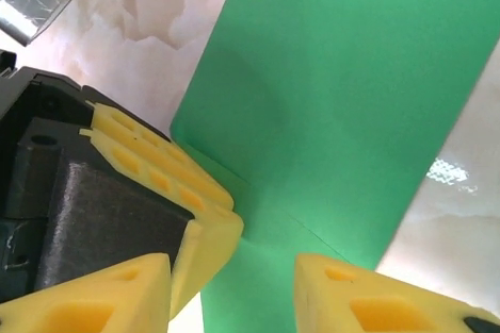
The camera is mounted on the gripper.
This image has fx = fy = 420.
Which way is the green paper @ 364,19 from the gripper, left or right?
right
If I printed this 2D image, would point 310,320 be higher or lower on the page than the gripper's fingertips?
lower
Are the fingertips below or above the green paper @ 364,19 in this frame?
below
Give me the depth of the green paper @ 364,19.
~138 mm
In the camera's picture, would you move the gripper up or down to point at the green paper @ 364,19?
up
